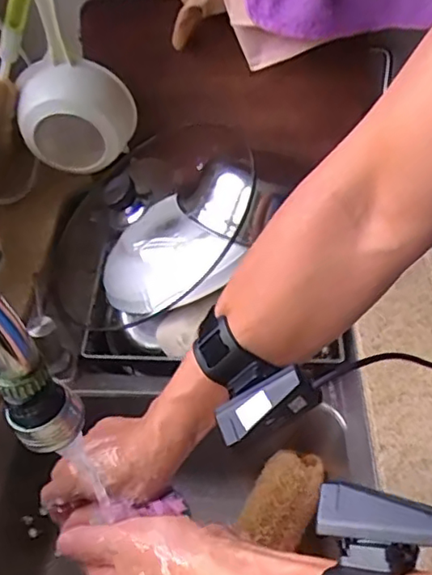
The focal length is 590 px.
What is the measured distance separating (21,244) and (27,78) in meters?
0.215

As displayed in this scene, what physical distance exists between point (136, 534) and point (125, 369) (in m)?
0.302

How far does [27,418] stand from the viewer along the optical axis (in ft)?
0.897

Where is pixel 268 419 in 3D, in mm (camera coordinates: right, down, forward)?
(35, 87, 383)

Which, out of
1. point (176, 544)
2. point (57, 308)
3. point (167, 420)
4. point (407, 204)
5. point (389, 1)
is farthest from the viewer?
point (57, 308)

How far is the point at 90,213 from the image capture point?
849mm

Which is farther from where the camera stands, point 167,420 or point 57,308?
point 57,308

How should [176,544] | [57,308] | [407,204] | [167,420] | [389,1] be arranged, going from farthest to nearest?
1. [57,308]
2. [389,1]
3. [167,420]
4. [176,544]
5. [407,204]

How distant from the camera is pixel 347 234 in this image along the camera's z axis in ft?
1.179

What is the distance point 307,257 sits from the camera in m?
0.367

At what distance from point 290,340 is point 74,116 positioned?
0.434 meters

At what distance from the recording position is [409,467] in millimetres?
537

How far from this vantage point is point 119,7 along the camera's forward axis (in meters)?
0.745

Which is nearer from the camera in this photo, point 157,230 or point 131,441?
point 131,441

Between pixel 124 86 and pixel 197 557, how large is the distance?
0.567 metres

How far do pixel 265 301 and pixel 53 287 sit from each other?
0.402 meters

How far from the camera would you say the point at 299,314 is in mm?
381

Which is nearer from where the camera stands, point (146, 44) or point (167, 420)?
point (167, 420)

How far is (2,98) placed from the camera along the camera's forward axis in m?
0.695

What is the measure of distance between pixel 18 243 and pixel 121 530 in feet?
1.667

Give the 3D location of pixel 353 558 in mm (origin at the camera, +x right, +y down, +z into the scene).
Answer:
(76, 151, 317)

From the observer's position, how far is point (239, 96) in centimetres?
75.3

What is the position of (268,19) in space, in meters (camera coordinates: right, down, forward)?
(0.054, -0.271, 0.626)
